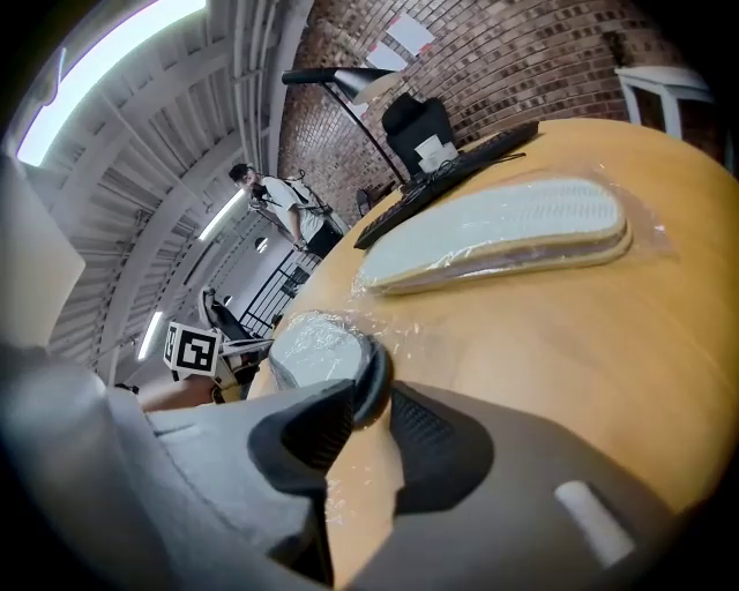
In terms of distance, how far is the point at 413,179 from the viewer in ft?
1.484

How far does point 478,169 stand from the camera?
0.246 metres

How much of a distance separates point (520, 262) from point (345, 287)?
0.899 ft

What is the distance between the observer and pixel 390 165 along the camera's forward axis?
0.439m

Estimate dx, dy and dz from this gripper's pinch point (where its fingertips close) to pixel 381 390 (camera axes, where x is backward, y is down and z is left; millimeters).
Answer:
(-17, 20, -15)

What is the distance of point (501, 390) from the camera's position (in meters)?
0.074

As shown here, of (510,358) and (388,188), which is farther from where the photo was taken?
(388,188)

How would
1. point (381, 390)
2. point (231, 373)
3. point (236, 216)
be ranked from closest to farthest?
1. point (381, 390)
2. point (231, 373)
3. point (236, 216)

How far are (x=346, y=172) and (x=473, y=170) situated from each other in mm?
2501

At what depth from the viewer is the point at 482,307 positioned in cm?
11.4

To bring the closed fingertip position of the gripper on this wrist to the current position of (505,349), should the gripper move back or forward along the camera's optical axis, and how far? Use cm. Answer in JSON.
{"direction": "back", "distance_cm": 2.0}

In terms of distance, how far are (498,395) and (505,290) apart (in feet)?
0.235

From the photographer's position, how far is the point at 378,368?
13.0 cm

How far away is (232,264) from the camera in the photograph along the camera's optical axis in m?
3.545

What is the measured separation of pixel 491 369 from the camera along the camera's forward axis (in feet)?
0.280

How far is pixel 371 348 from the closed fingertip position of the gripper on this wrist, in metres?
0.041

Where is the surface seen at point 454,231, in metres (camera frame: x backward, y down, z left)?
(-0.141, -0.056, -0.074)

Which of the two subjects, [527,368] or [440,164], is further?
[440,164]

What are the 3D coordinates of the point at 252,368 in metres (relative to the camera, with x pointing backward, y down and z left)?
(-0.273, 0.137, 0.220)

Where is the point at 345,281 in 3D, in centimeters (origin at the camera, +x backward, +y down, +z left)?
(-35.3, -2.9, 5.1)

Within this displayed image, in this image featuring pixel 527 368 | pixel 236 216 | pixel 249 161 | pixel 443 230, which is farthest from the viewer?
pixel 236 216

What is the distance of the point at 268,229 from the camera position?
3.857m

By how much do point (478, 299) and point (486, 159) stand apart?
28.4cm

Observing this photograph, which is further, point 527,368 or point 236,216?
point 236,216

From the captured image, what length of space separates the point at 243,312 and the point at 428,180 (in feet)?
15.870

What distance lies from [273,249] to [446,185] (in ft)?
15.070

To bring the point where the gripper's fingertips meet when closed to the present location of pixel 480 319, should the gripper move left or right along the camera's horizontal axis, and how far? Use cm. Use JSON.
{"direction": "right", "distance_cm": 8.4}
